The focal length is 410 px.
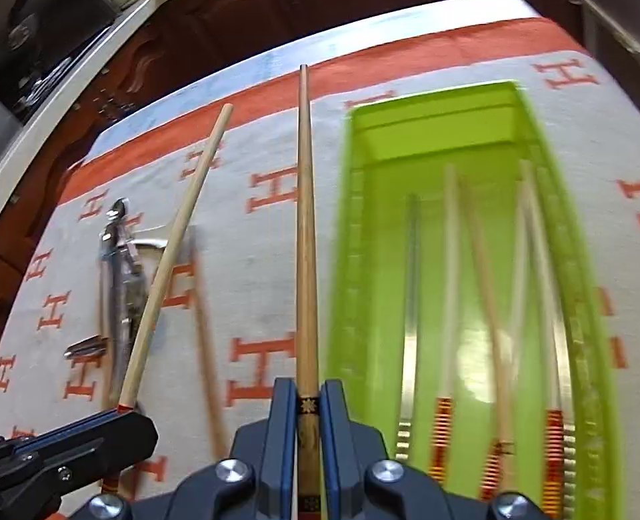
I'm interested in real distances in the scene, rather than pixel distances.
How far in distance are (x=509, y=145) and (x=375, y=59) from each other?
7.65 inches

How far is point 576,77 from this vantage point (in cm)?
26.5

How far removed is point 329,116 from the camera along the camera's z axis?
34.4 centimetres

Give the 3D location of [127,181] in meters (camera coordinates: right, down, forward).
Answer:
(-0.223, -0.094, 0.432)

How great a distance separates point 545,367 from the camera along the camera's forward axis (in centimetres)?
16.4

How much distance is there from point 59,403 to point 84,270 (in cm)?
14.4

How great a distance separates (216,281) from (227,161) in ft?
0.449

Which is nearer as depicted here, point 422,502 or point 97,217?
point 422,502

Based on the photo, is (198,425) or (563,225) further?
(198,425)

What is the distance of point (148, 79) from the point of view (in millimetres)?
845

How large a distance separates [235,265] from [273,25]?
0.921 meters

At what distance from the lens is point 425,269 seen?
22.1cm

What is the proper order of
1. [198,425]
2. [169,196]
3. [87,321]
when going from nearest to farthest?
[198,425] < [87,321] < [169,196]

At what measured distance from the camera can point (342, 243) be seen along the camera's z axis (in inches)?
7.86

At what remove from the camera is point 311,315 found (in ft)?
0.445

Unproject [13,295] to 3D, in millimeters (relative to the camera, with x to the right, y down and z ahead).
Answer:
(-465, 47, 491)

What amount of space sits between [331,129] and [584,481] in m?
0.306

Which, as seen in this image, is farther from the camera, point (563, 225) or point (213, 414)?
point (213, 414)

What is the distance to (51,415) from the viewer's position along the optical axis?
276 mm

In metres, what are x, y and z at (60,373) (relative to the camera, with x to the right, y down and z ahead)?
(-0.231, 0.098, 0.300)

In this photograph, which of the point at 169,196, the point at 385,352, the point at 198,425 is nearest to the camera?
the point at 385,352

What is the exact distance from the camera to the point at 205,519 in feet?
0.203

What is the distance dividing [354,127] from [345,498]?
230mm
